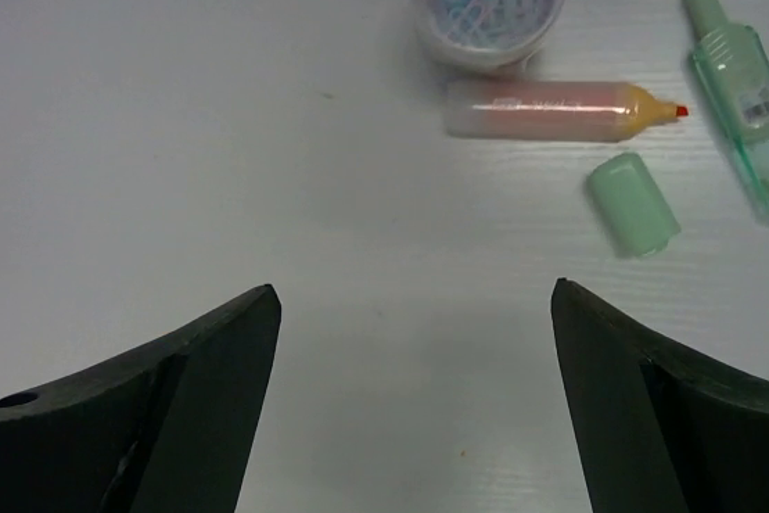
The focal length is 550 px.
Prompt: Quick check: width of the orange highlighter? In cm, please. Digits only.
Response: 2.6

Prompt: What size is the orange highlighter along its longest edge? In cm, please. Digits only.
Response: 10.6

Prompt: Compute the norm of the vector from the pale green marker @ 733,71 to the orange highlighter @ 484,108. In cm, please. Digits only.
Response: 10.5

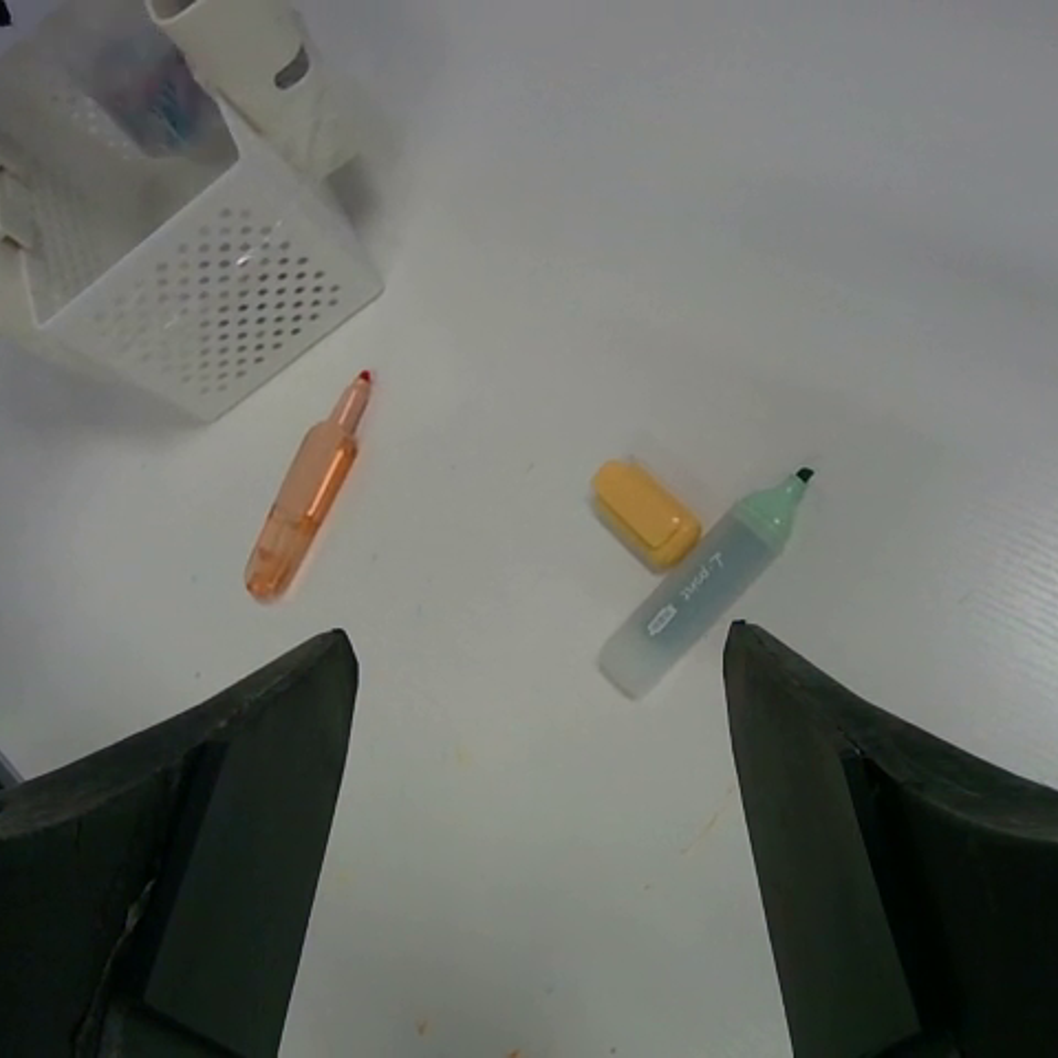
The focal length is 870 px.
Prompt: Quick check: width of the pale green marker? In cm, please. Digits only.
Response: 2.2

Prompt: What size is the pale green marker along its longest edge? In cm, please. Digits only.
Response: 10.8

Prompt: Compute the norm of the vector from the orange highlighter @ 327,452 to the pale green marker @ 748,538. In cm, please. Digits only.
Response: 20.2

